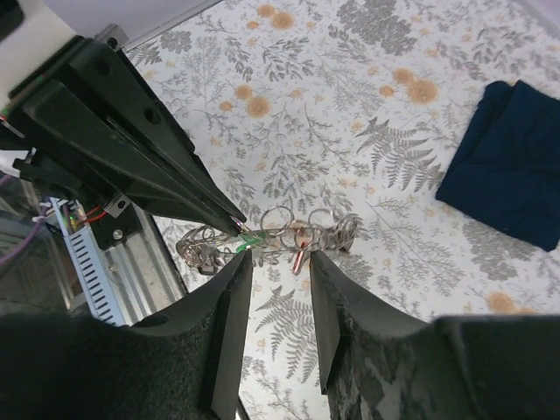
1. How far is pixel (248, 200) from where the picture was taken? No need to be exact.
520 millimeters
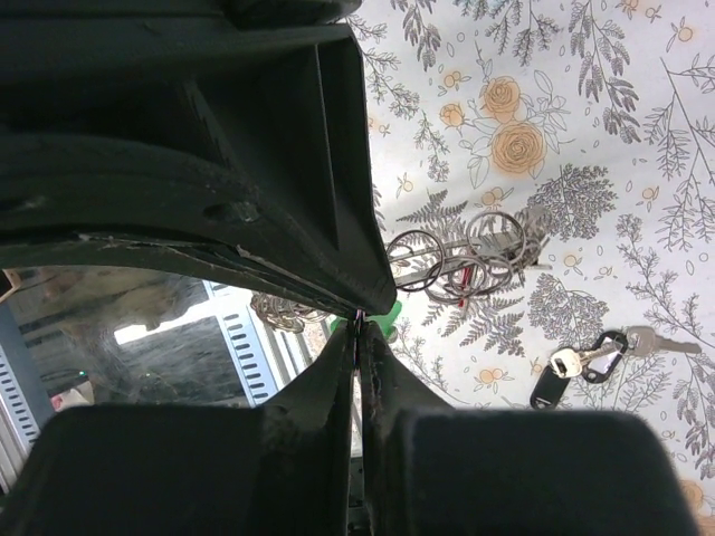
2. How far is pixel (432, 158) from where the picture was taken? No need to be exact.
358 millimeters
